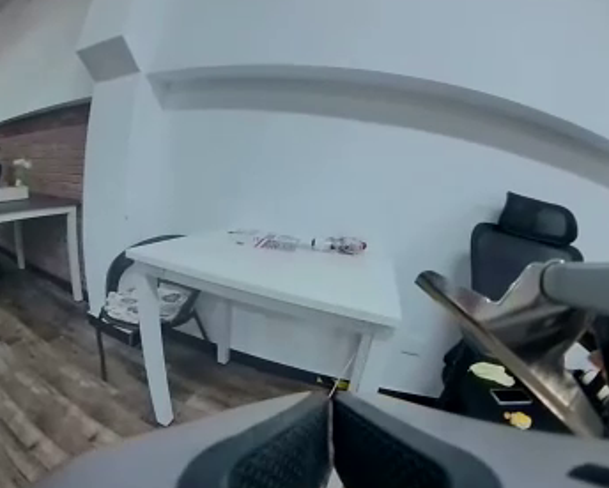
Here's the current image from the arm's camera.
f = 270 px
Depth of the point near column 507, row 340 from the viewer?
5.8 inches
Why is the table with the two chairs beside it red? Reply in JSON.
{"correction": "The table is not red; it is white."}
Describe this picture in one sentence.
A wide-angle view from a gripper shows a white table with a few items on it against a white wall, with a dark chair on either side and a wood-look floor.
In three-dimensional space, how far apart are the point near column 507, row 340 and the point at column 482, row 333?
0.7 inches
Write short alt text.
A white table between two dark chairs in a white-walled room, seen past a gripper.
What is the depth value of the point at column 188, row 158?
51.9 inches
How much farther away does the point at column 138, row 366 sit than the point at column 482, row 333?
42.9 inches
